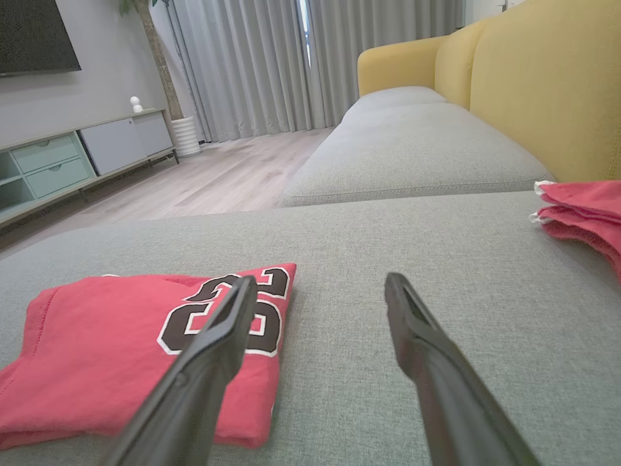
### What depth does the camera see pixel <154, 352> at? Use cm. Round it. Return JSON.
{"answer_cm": 19}

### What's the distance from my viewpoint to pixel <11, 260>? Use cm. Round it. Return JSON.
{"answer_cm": 50}

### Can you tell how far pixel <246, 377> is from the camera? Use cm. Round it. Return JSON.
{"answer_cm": 18}

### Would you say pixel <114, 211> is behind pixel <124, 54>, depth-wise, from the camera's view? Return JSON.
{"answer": false}

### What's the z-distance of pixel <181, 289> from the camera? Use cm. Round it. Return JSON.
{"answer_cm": 25}

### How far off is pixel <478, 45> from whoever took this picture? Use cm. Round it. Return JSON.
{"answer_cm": 135}

